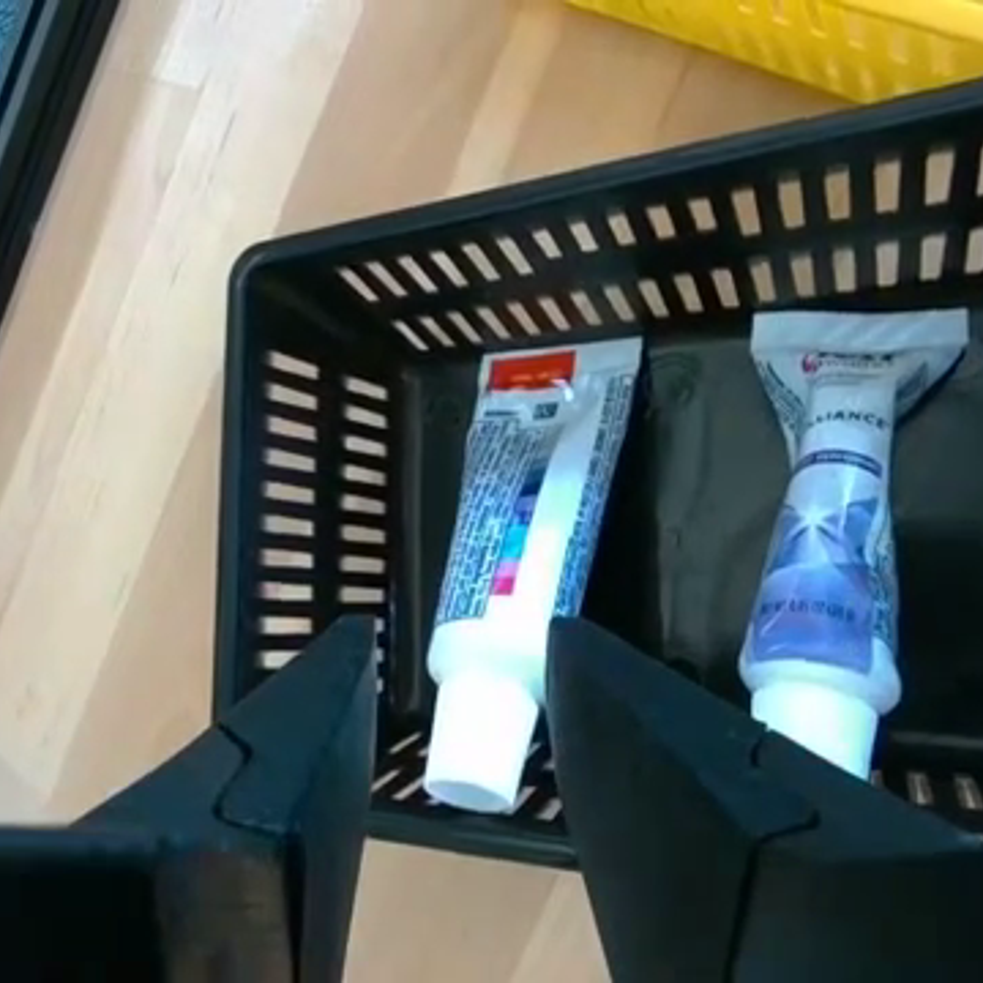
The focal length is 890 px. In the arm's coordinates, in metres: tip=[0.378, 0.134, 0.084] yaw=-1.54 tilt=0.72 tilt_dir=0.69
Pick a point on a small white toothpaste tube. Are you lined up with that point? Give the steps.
Small white toothpaste tube: pixel (552, 391)
Where the gripper would land if lowered vertically: (624, 663)
Gap right in the image ≈ -0.010 m
Gap up in the image ≈ 0.057 m
Image right, in the arm's axes = (cos(yaw), sin(yaw)) = (cos(-1.54), sin(-1.54)) = (0.031, -1.000)
Image up, in the arm's axes = (-sin(yaw), cos(yaw)) = (1.000, 0.031)
Move = gap right × image right + gap up × image up = -0.010 × (0.031, -1.000) + 0.057 × (1.000, 0.031) = (0.057, 0.012) m
Target = tip + move = (0.378, 0.134) + (0.057, 0.012) = (0.435, 0.146) m
Length of the move = √(0.057² + 0.012²) = 0.058 m
Lined up (within 0.02 m)? 0.058 ≥ 0.02, so no
